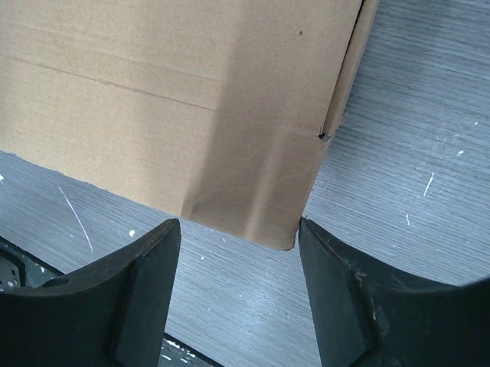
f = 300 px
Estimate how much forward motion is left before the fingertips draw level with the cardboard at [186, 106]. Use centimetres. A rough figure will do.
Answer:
3 cm.
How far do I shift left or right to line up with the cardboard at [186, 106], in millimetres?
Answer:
Left by 22 mm.
